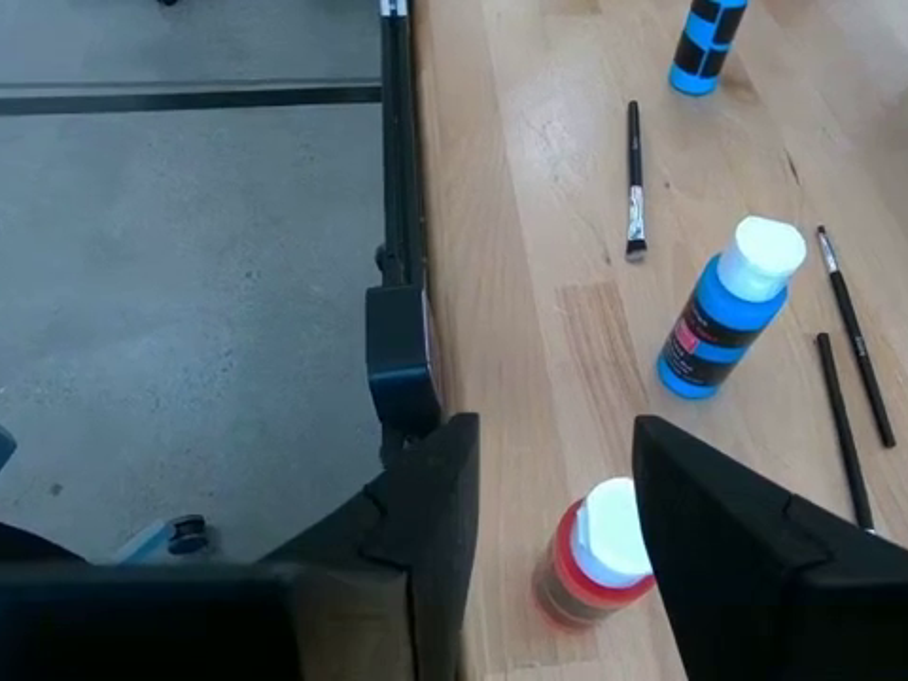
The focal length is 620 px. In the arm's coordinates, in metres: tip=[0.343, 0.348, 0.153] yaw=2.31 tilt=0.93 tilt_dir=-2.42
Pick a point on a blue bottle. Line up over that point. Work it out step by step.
Blue bottle: at (695, 72)
Spot straight below the gripper: (526, 603)
Gap right in the image ≈ 0.120 m
Gap up in the image ≈ 0.334 m
Image right, in the arm's axes = (cos(yaw), sin(yaw)) = (cos(2.31), sin(2.31)) = (-0.674, 0.739)
Image up, in the arm's axes = (-sin(yaw), cos(yaw)) = (-0.739, -0.674)
Move = gap right × image right + gap up × image up = 0.120 × (-0.674, 0.739) + 0.334 × (-0.739, -0.674) = (-0.328, -0.136) m
New position = tip + move = (0.343, 0.348) + (-0.328, -0.136) = (0.015, 0.212) m
Length of the move = √((-0.328)² + (-0.136)²) = 0.355 m
Lined up before moving (within 0.02 m)? 0.355 ≥ 0.02, so no
